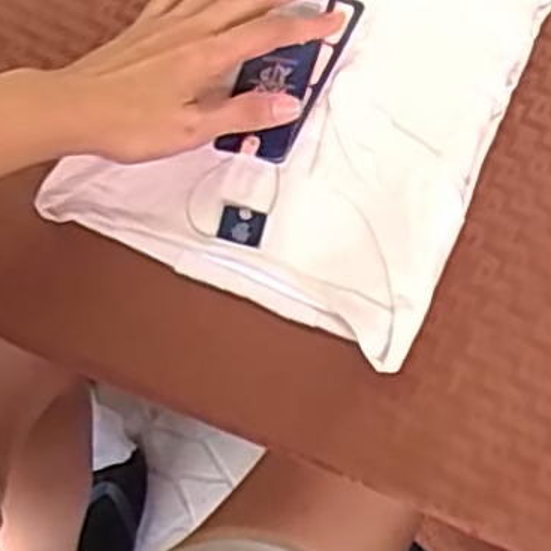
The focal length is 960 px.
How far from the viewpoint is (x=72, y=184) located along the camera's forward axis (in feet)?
1.799

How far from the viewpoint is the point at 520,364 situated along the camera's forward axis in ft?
1.743

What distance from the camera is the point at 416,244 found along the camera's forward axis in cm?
52.8

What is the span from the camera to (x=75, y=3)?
2.044ft

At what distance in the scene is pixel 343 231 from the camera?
1.760 feet

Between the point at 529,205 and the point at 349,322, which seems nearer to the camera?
the point at 349,322

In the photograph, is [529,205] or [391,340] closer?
[391,340]

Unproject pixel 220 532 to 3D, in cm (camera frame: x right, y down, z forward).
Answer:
(-3.5, 16.6, 62.0)

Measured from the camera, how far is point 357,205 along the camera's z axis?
21.35 inches

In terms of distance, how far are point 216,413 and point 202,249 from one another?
0.092 m

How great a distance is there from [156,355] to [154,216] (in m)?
0.080

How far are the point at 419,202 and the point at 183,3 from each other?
6.92 inches

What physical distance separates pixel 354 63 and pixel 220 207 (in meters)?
0.119

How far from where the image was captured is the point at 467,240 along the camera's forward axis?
0.561m

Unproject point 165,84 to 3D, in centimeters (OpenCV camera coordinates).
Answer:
(-5.8, -10.0, 50.4)

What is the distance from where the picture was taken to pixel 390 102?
22.01 inches

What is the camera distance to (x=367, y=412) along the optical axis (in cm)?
52.1

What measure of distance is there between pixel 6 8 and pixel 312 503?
37.0cm

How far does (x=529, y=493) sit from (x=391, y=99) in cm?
23.5

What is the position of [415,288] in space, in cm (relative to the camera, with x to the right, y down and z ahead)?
(7.7, 0.7, 52.2)
